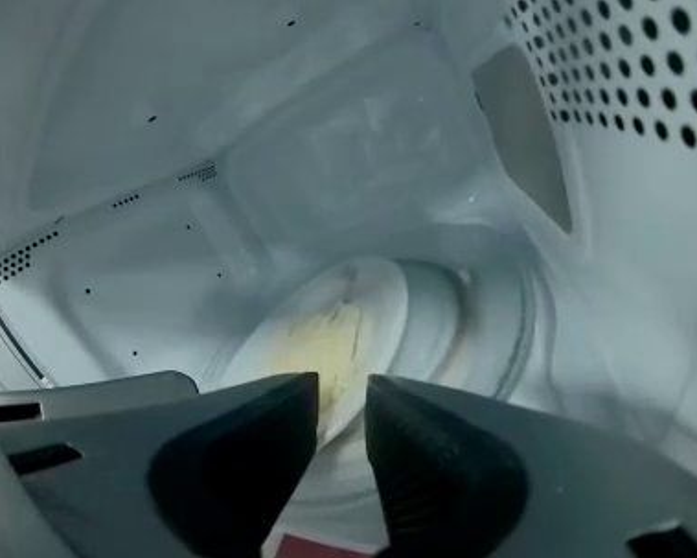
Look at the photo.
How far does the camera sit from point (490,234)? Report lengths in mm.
213 mm.

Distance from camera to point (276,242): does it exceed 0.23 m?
Yes.

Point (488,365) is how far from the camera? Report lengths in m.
0.12 m.

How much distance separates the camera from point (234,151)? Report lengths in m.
0.28 m.

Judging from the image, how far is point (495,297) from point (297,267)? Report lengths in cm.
24 cm.

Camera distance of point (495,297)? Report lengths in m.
0.15 m.

